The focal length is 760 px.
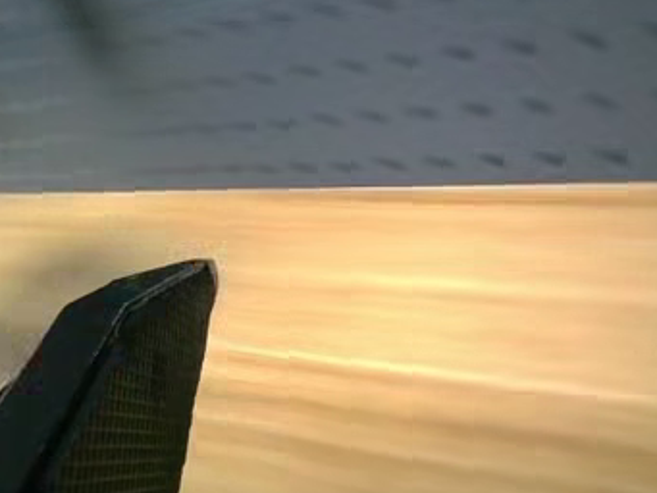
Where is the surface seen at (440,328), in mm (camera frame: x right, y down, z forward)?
(41, 29, 274)

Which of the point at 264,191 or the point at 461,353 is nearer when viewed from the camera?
the point at 461,353

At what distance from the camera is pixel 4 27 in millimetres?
385

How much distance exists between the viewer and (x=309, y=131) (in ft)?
1.132

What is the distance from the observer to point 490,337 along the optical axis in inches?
10.22

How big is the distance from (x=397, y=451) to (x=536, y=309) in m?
0.069

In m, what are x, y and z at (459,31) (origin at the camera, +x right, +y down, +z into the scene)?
(0.048, -0.079, 0.273)

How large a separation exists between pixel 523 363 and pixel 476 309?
3.2cm

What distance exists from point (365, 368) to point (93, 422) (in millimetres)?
212

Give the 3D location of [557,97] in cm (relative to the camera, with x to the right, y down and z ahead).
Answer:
(8.5, -5.6, 27.4)

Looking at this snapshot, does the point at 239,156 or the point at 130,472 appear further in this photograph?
the point at 239,156

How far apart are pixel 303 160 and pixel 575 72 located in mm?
140

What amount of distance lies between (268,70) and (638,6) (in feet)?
0.510

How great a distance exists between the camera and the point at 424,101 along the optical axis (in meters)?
0.304

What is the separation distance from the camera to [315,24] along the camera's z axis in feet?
0.981

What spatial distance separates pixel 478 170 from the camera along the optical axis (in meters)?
0.317

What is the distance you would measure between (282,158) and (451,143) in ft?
0.299

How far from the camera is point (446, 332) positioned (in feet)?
0.888

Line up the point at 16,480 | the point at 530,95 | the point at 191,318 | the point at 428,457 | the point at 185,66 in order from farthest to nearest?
the point at 185,66 > the point at 530,95 > the point at 428,457 > the point at 191,318 > the point at 16,480

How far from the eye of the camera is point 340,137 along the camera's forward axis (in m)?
0.338

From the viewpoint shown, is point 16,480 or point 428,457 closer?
point 16,480

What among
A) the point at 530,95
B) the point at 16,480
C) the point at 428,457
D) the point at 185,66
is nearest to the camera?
the point at 16,480

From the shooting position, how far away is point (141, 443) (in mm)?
78
